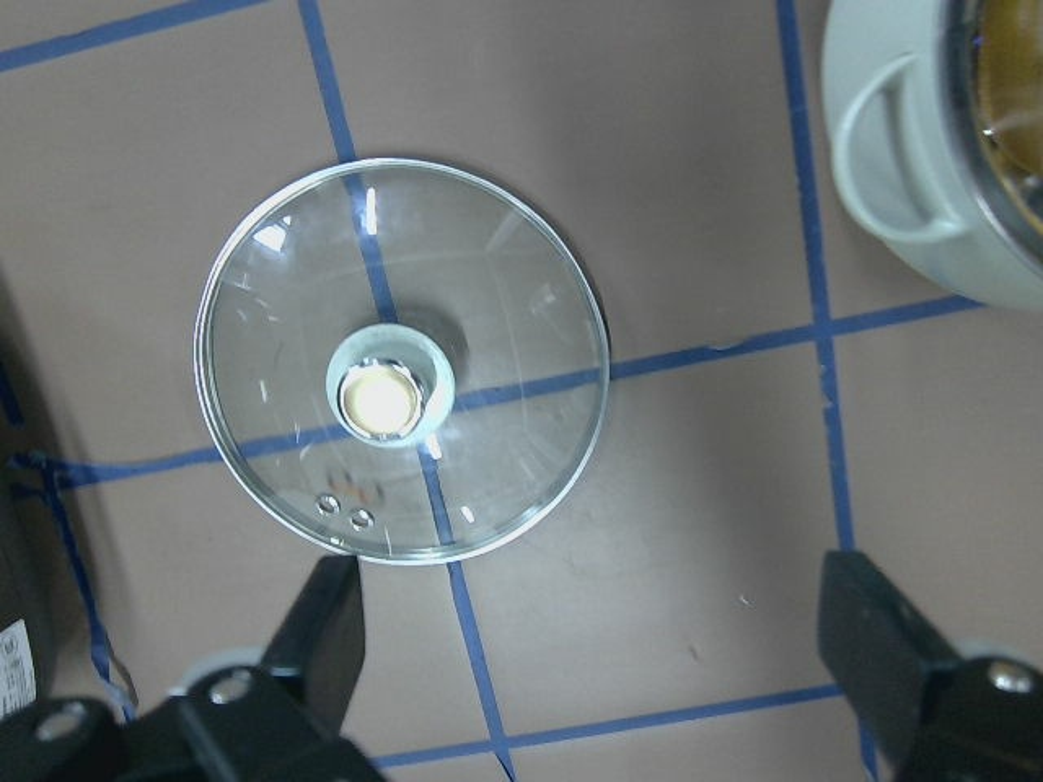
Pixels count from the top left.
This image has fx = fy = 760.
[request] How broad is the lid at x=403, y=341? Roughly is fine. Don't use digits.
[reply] two hundred thirty-five millimetres
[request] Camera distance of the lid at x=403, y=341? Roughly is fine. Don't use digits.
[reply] three hundred ninety-six millimetres
